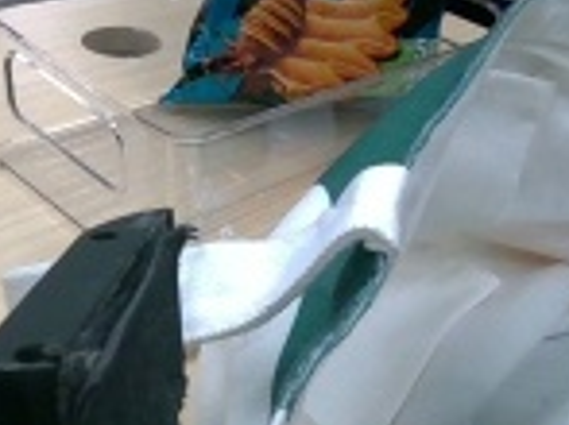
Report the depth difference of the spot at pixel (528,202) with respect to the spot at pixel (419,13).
-0.118 m
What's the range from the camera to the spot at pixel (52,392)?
0.069 m
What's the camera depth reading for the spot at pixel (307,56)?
0.426 m
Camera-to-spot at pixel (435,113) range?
0.196 m
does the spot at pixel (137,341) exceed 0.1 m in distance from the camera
no
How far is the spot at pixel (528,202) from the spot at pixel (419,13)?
0.157 m
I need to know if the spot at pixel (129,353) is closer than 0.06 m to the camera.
no
